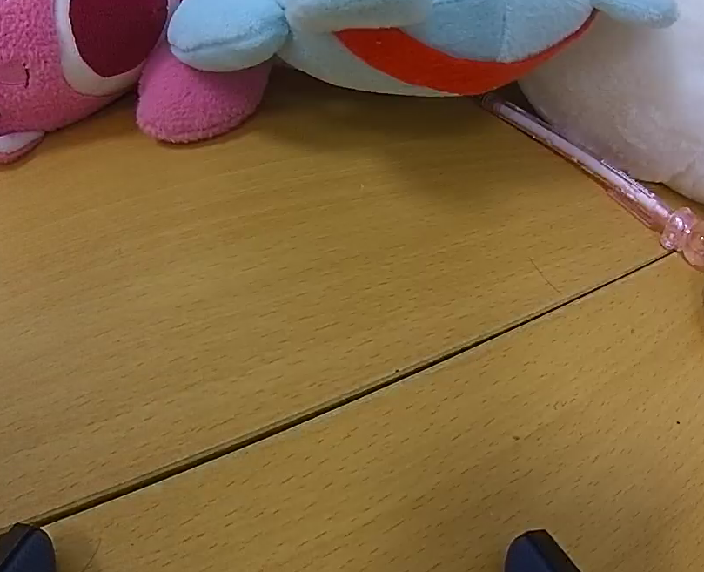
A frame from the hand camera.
The white plush located at x=692, y=101 sits deeper in the scene than the wooden desk located at x=187, y=327, by 41mm.
The distance between the camera and the pink pen located at x=605, y=171 comes out to 281mm.
The depth at the pink plush located at x=30, y=31 is 202mm.
The spot at pixel x=378, y=402 is at a depth of 165mm.
Measured from the camera, the spot at pixel x=545, y=341 is 193mm away.
In camera coordinates, the spot at pixel x=0, y=254 has a depth of 193mm.
Between the spot at pixel x=550, y=252 and the spot at pixel x=554, y=37, the one closer to the camera is the spot at pixel x=554, y=37.
